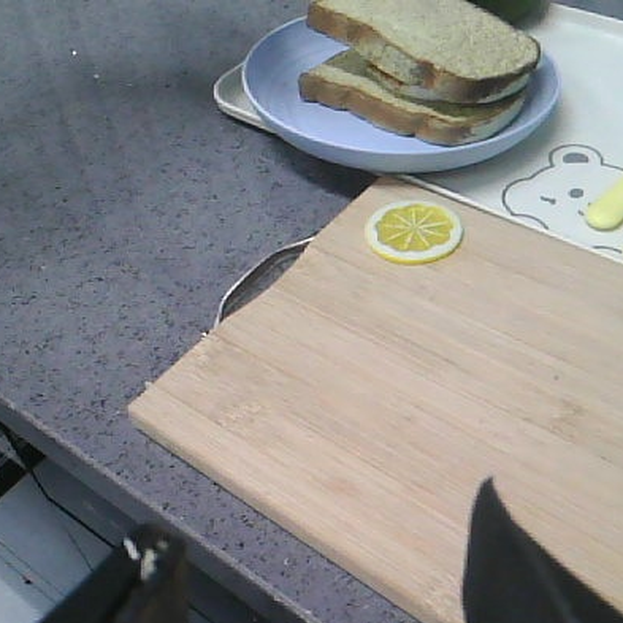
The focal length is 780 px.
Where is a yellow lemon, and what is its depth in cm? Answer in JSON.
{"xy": [409, 230], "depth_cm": 47.3}
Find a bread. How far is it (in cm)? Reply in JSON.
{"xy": [338, 83], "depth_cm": 56.0}
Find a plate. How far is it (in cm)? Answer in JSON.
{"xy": [275, 70], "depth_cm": 59.0}
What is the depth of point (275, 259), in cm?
49.0
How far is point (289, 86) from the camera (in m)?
0.587
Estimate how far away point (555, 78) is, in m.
0.540
